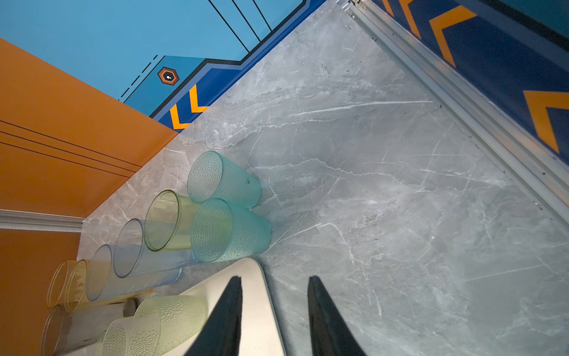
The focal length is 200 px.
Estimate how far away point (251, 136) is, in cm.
44.6
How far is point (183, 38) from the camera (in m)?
0.447
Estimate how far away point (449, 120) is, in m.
0.265
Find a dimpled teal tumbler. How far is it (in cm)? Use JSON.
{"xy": [230, 233], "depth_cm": 25.1}
